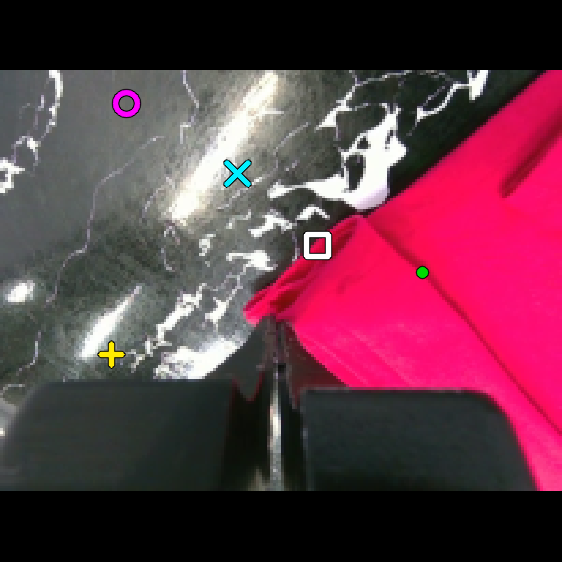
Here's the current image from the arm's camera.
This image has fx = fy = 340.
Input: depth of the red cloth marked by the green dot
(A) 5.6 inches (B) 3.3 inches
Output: A
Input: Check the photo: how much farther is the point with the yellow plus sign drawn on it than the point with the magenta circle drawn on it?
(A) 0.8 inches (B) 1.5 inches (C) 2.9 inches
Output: C
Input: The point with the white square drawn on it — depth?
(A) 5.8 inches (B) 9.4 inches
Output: A
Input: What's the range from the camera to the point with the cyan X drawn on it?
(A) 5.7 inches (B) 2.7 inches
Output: A
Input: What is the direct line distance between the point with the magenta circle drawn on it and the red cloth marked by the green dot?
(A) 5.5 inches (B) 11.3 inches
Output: A
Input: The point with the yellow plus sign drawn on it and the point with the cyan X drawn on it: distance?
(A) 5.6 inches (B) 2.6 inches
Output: A
